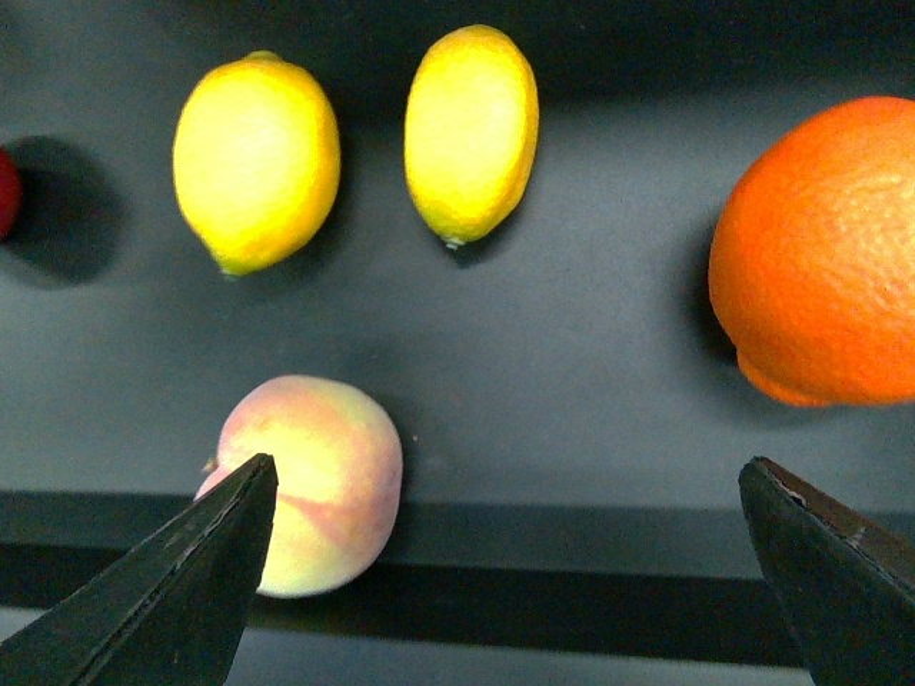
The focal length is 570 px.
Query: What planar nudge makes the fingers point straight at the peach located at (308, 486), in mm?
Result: 58 mm to the left and 65 mm down, roughly.
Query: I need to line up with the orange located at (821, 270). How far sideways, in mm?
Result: 90 mm to the right.
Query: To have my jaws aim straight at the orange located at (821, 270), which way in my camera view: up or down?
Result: Up, in its own frame.
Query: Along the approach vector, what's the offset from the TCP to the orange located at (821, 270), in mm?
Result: Still 67 mm.
